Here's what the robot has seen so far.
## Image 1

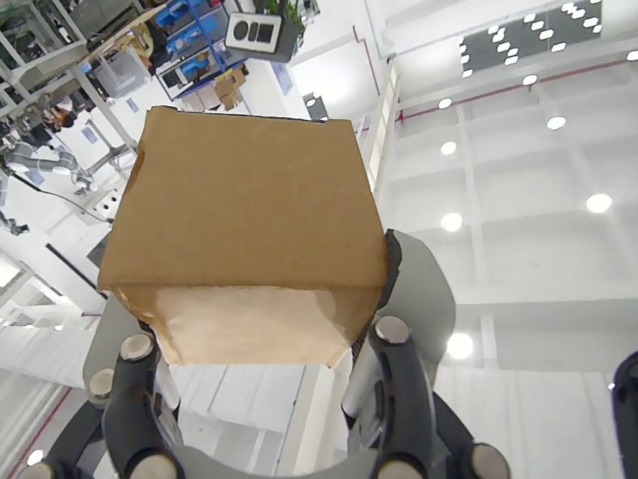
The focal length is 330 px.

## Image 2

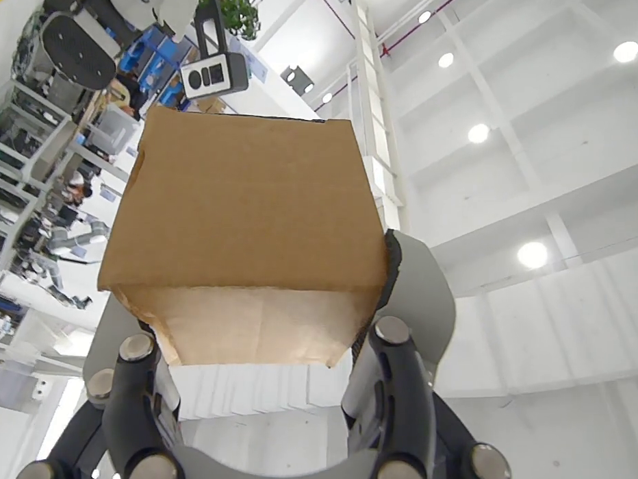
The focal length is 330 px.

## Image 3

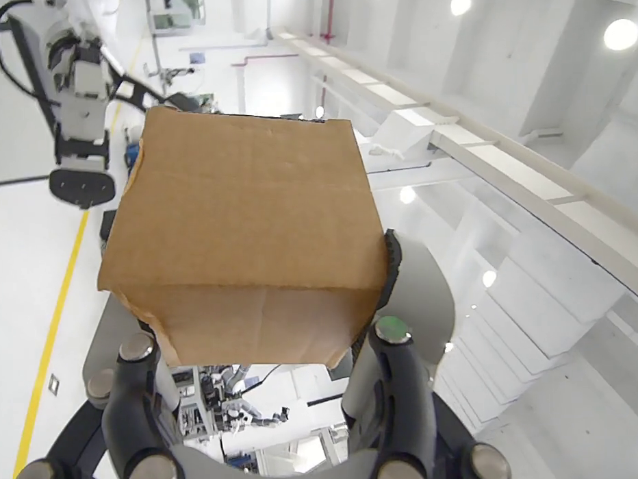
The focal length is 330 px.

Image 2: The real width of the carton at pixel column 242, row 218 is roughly 3.1 in.
